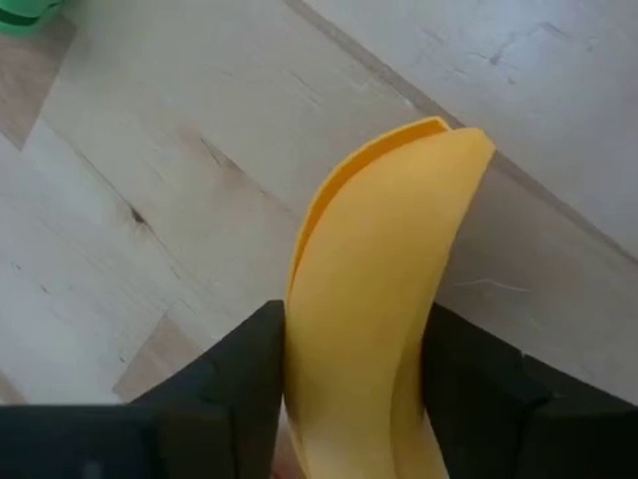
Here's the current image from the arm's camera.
Input: Any idea how far the yellow banana seen at (374, 268) is from the spot at (572, 313)?
Options: 0.099 meters | 0.053 meters
Output: 0.053 meters
Input: Estimate depth: the yellow banana seen at (374, 268).
Options: 0.146 meters | 0.083 meters | 0.047 meters | 0.027 meters
Output: 0.083 meters
Input: What distance separates the spot at (16, 342) from the camera?
Options: 0.470 meters | 0.268 meters | 0.824 meters | 0.153 meters
Output: 0.153 meters
